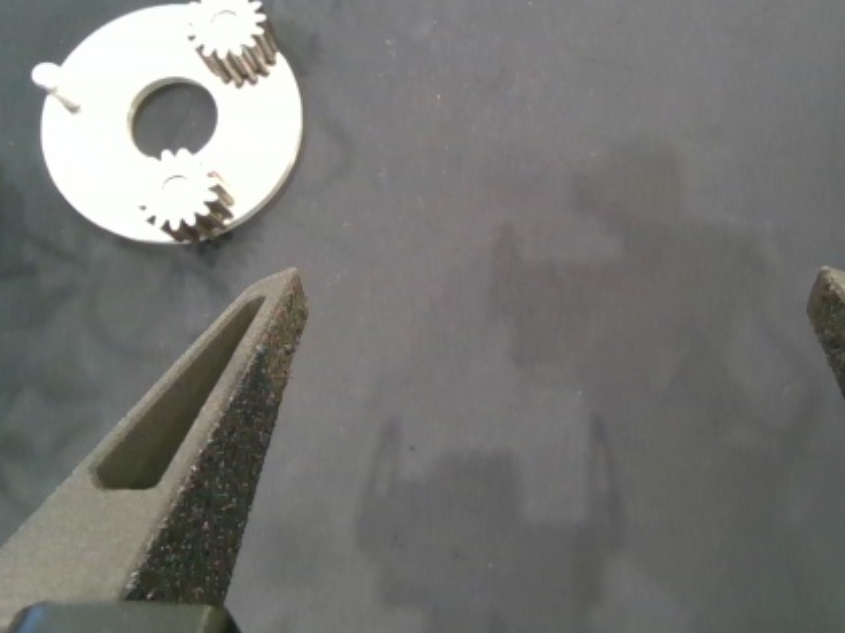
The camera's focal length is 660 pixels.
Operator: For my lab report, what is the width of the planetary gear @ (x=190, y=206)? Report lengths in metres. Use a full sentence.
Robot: The breadth of the planetary gear @ (x=190, y=206) is about 0.039 metres.
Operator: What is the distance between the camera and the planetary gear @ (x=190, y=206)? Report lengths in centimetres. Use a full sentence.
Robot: The camera is separated from the planetary gear @ (x=190, y=206) by 33.0 centimetres.
